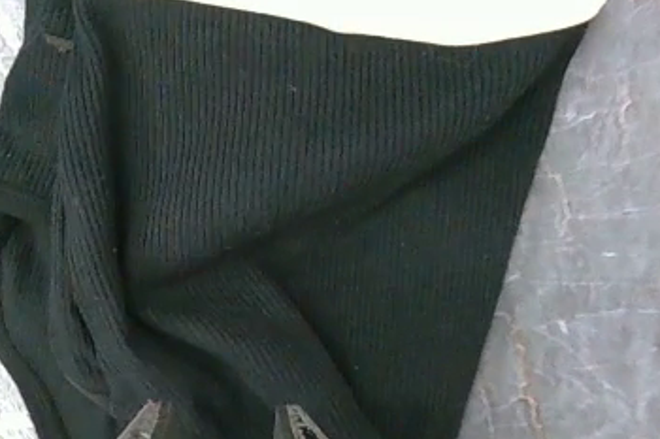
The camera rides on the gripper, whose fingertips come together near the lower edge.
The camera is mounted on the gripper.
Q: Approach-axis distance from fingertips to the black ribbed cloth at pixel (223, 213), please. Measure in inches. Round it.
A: about 2 inches
